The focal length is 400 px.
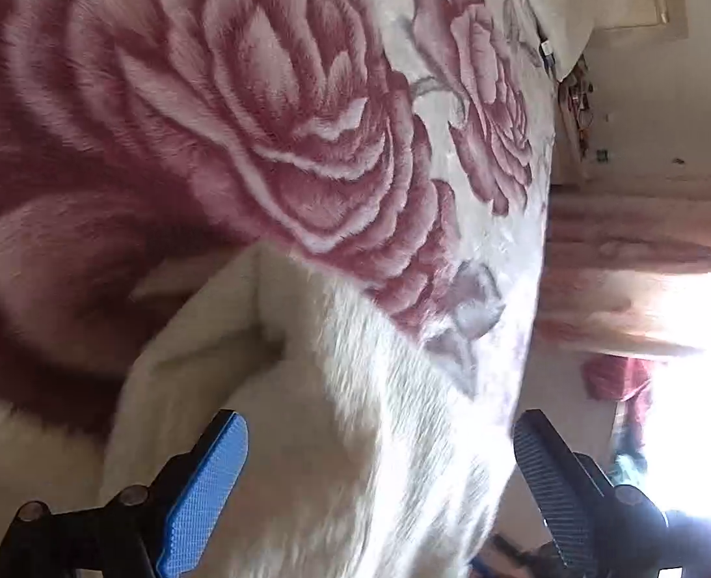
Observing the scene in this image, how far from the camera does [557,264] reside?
4.579 ft

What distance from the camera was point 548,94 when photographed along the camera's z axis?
83.5 cm

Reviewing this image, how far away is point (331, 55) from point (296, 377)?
0.231 metres

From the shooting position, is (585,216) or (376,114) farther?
(585,216)

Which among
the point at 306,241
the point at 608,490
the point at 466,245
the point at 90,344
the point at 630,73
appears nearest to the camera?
the point at 608,490

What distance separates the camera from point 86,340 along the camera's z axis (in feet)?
0.478

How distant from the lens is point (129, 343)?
16.4 cm

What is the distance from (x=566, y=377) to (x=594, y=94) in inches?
44.72

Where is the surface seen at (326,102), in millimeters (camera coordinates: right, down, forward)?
(-21, -132, 261)

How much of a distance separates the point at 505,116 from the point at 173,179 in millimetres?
567

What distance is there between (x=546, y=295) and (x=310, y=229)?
138.8 centimetres

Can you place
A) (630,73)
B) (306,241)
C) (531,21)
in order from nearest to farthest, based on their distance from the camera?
1. (306,241)
2. (531,21)
3. (630,73)

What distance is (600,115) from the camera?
4.325 feet

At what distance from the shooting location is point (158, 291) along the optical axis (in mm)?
176

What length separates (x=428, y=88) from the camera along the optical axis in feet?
1.241

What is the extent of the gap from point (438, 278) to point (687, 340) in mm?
1213

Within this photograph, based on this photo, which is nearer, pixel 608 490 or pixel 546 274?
pixel 608 490

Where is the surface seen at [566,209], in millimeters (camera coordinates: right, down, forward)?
(865, -334, 1463)

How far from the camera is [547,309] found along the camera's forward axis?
1.361 meters

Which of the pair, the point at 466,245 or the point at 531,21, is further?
the point at 531,21

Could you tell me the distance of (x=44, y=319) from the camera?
0.129 metres

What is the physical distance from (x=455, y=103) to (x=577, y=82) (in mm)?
1116

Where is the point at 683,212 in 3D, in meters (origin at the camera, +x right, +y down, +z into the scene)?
(1.298, -0.322, 1.173)
